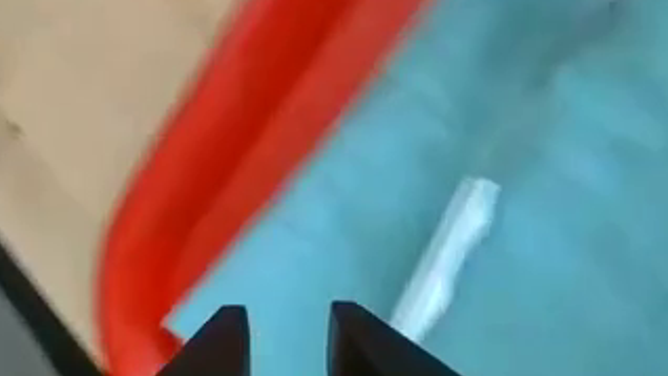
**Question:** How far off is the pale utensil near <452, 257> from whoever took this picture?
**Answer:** 18.8 cm.

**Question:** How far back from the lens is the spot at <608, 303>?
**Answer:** 17.6 cm.

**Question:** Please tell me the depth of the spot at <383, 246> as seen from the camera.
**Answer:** 20.0 cm.

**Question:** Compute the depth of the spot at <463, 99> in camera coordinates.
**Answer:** 18.8 cm.

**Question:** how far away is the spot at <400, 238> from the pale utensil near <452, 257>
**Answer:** 1.7 cm.

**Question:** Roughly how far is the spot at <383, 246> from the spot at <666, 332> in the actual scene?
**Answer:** 7.1 cm.

